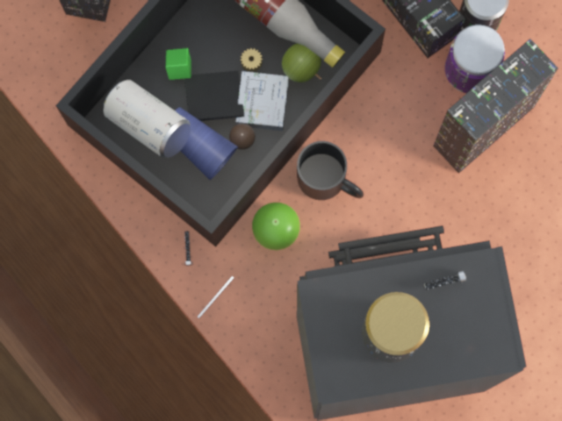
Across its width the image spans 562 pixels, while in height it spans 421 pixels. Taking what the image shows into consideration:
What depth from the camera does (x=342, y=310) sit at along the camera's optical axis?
1.857m

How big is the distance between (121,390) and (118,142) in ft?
2.610

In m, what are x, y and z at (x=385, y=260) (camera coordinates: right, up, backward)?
(0.131, -0.062, -1.879)

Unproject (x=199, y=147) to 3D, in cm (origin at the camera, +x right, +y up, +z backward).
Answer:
(-12.1, 9.3, -221.4)

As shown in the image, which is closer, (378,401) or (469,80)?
(378,401)

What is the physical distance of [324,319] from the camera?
1.855 meters

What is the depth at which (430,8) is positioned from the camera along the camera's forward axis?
88.28 inches

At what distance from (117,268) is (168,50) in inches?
31.53

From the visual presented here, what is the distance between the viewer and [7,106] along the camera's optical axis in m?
3.056

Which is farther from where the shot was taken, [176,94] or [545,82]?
[176,94]

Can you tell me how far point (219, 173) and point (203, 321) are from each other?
0.229m

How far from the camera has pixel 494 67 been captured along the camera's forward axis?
7.238 ft

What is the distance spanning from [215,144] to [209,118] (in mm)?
67

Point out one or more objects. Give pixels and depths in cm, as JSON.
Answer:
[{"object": "tile", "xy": [213, 96], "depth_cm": 228.6}, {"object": "box", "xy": [494, 105], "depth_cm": 208.3}]

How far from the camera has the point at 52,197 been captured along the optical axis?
9.904 ft

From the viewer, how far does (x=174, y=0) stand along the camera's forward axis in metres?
2.282

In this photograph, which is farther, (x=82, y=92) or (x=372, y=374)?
(x=82, y=92)

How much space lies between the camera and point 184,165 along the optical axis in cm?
229.1
